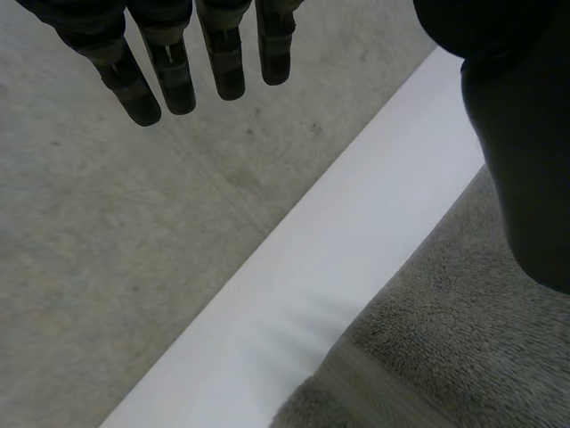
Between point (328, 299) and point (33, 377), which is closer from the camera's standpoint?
point (328, 299)

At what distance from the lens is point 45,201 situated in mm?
466

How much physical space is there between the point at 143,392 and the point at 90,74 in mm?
453

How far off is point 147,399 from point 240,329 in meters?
0.160

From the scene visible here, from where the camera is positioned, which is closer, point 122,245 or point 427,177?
point 427,177

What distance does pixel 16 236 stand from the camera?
451 millimetres

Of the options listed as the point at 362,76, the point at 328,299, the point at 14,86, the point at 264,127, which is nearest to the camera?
the point at 328,299

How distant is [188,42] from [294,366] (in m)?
0.507

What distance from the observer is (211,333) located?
18.93 inches

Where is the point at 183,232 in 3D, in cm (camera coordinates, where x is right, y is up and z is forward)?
(-16.2, -2.4, 55.0)

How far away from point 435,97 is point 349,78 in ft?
0.609

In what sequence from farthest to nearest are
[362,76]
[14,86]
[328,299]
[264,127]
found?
1. [362,76]
2. [264,127]
3. [14,86]
4. [328,299]

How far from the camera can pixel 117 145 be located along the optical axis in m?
0.508

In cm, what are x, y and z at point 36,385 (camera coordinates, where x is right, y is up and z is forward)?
(-33.0, -22.3, 45.9)

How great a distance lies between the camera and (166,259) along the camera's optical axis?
21.22 inches

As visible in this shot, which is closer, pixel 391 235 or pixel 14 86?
pixel 391 235

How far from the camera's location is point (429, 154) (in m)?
0.462

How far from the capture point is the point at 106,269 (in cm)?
49.9

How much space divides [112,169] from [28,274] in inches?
6.91

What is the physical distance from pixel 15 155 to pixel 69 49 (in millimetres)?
164

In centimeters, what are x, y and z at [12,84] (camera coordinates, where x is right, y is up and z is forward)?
(-35.6, 17.3, 45.1)

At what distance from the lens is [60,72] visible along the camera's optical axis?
476 mm

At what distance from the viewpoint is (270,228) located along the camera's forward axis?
62.0 centimetres
